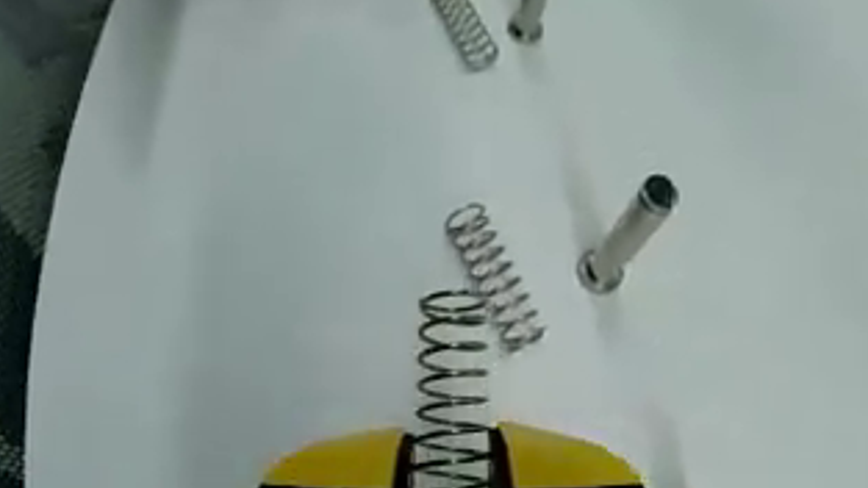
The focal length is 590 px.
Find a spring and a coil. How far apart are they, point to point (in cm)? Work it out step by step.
Spring: pixel (472, 234), depth ≈ 20.5 cm
Coil: pixel (447, 331), depth ≈ 18.7 cm
Offset in the image plane ≈ 3.2 cm
Depth offset = 20.5 - 18.7 = 1.8 cm
Total distance = sqrt(offset in the image plane^2 + depth offset^2) = sqrt(3.2^2 + 1.8^2) = 3.7 cm
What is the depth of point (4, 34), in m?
0.217
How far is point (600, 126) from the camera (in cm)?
23.9
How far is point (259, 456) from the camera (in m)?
0.160
